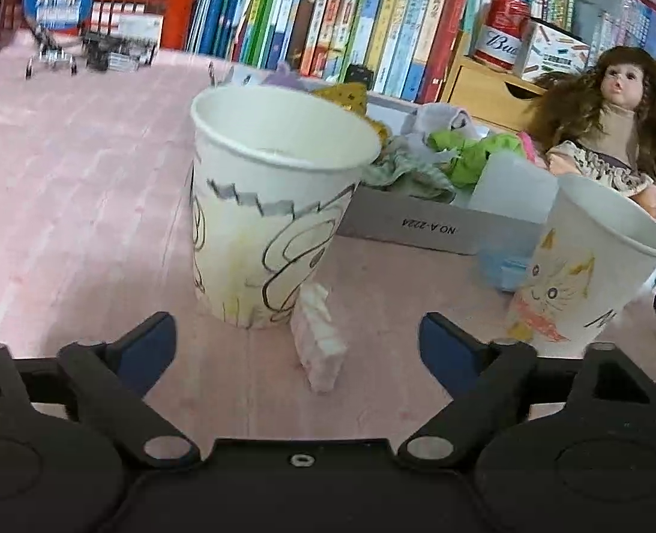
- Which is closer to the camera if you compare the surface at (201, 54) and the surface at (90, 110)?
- the surface at (90, 110)
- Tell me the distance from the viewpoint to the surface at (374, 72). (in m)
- 0.621m
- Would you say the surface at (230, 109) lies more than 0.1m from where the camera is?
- yes
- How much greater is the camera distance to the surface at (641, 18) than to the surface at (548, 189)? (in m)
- 0.276m
